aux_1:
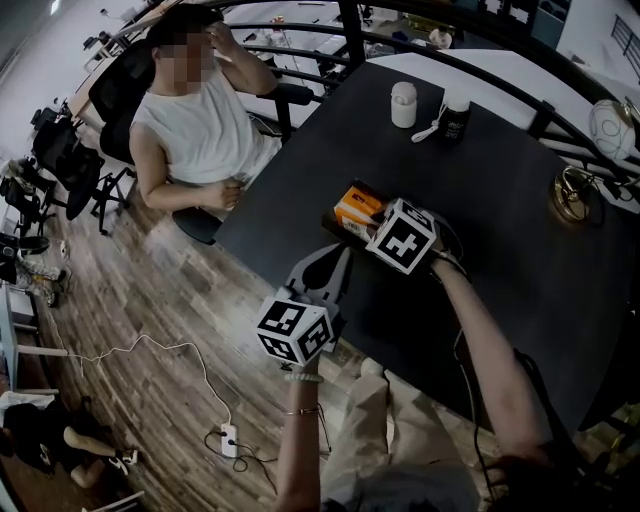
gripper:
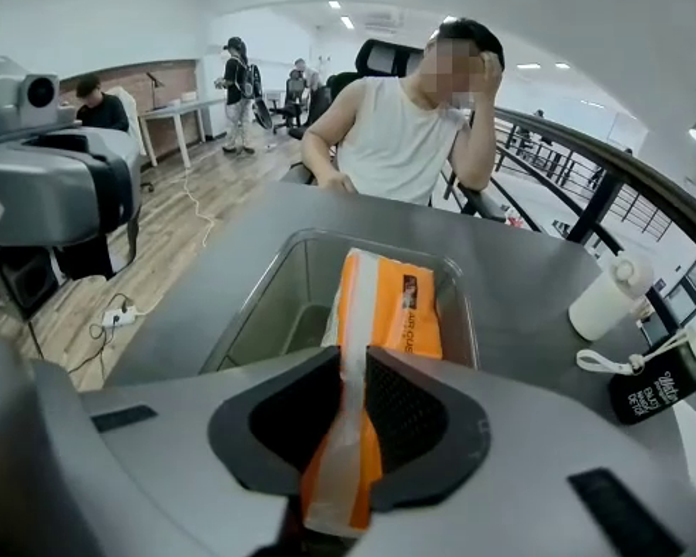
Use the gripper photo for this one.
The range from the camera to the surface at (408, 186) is 59.7 cm.
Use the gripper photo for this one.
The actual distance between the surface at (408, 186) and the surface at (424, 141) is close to 15.3 cm.
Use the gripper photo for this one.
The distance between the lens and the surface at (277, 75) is 298.9 cm.
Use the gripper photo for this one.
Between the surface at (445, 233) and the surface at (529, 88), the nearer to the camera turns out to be the surface at (445, 233).
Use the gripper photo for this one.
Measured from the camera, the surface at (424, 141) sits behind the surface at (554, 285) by 26.6 cm.
